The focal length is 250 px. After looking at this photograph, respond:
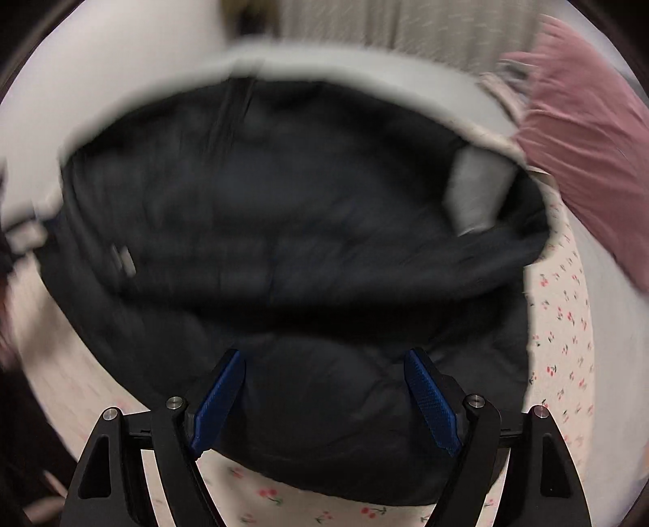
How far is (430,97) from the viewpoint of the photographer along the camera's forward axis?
382mm

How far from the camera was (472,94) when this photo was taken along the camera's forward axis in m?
0.429

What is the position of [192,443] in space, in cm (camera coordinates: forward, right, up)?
(5.4, -3.9, -4.8)

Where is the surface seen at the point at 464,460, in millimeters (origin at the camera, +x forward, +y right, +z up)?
(44, 36, -47)

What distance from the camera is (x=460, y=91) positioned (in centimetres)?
42.9

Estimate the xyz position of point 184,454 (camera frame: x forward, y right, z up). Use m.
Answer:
(0.046, -0.037, -0.046)

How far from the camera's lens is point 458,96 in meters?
0.407

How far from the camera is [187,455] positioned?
0.152 feet

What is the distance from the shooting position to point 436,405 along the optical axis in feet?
0.257

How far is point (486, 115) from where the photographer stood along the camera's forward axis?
0.378 m

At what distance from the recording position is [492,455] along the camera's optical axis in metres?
0.042

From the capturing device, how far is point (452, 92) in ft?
1.362
